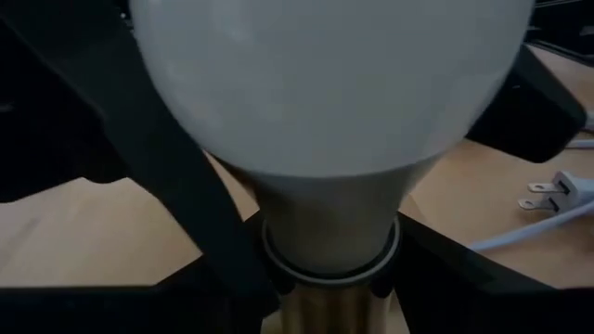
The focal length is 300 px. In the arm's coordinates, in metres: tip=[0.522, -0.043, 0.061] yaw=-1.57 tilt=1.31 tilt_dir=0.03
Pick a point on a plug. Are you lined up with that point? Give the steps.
Plug: pixel (557, 189)
Spot straight below the gripper: (334, 306)
Offset right in the picture ≈ 0.137 m
Offset up in the picture ≈ 0.058 m
Picture right, in the arm's axes = (cos(yaw), sin(yaw)) = (cos(-1.57), sin(-1.57)) = (0.001, -1.000)
Picture up, in the arm's axes = (-sin(yaw), cos(yaw)) = (1.000, 0.001)
Move = offset right * picture right + offset up * picture up = 0.137 * (0.001, -1.000) + 0.058 * (1.000, 0.001) = (0.058, -0.137) m
Goal = tip + move = (0.522, -0.043) + (0.058, -0.137) = (0.580, -0.180) m
Length of the move = sqrt(0.058^2 + (-0.137)^2) = 0.149 m
Lined up (within 0.02 m)? 0.149 >= 0.02, so no
